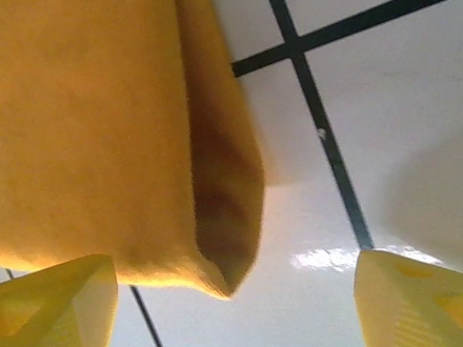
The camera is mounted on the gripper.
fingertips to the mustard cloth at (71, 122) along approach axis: 5 cm.
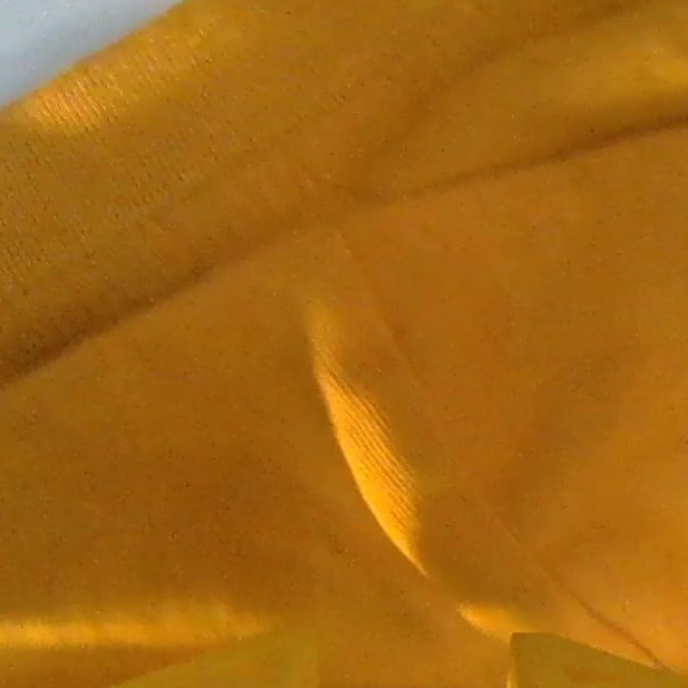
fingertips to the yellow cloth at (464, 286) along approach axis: 3 cm.
